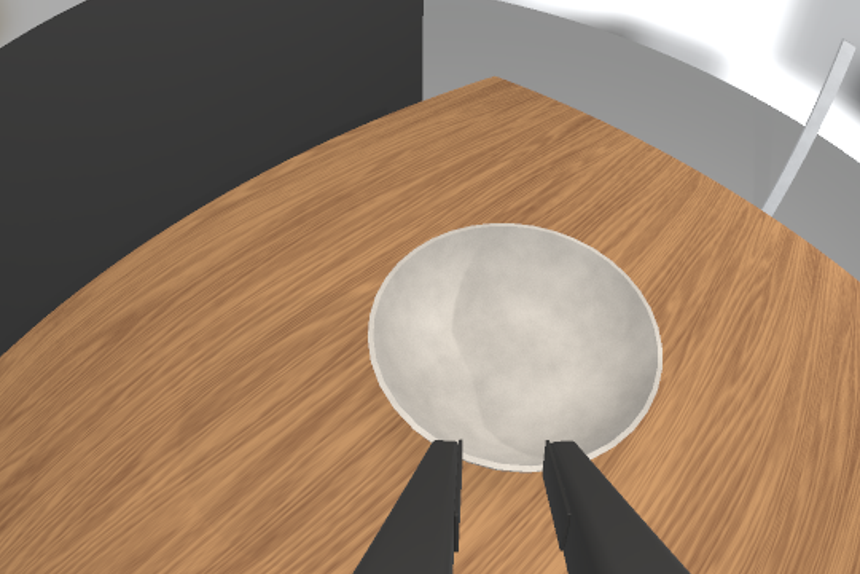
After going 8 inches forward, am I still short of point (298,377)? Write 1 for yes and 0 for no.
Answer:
0
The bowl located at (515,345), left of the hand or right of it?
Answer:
Right
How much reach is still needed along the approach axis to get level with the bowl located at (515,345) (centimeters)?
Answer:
16.5 centimeters
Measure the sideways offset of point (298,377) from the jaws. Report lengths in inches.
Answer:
4.9 inches left
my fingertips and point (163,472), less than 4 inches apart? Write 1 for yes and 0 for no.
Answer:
0
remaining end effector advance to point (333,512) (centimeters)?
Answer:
7.2 centimeters
